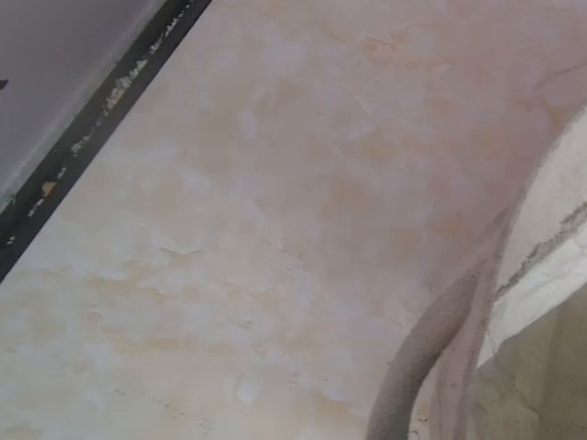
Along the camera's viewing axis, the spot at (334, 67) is 41 centimetres out.
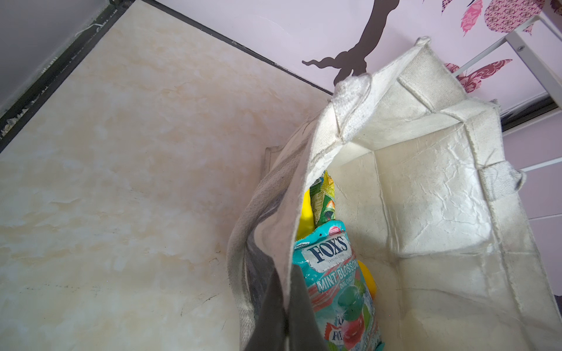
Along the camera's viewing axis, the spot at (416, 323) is 24 centimetres out.
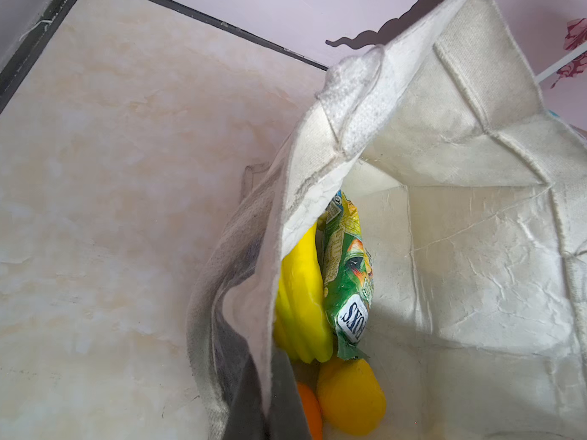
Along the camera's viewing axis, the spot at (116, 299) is 28 centimetres out.
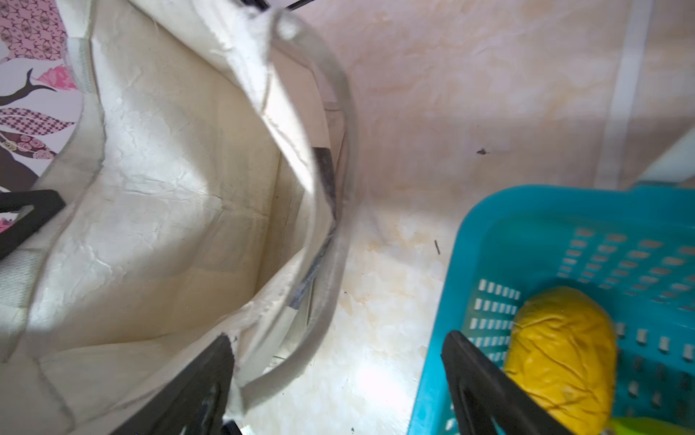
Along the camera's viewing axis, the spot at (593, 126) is 20 centimetres out.
